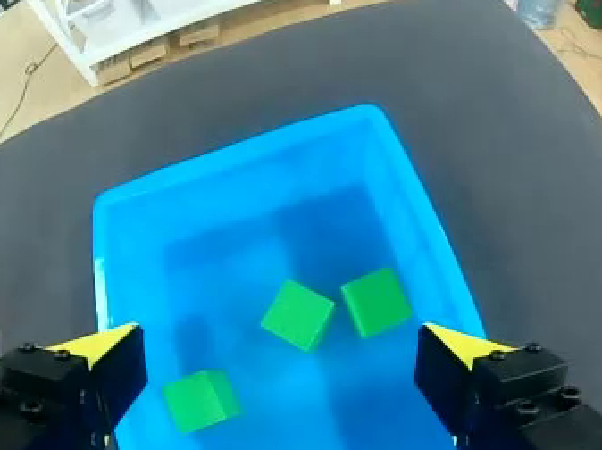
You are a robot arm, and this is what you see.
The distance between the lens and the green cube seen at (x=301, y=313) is 190mm.
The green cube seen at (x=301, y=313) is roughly 31mm across.
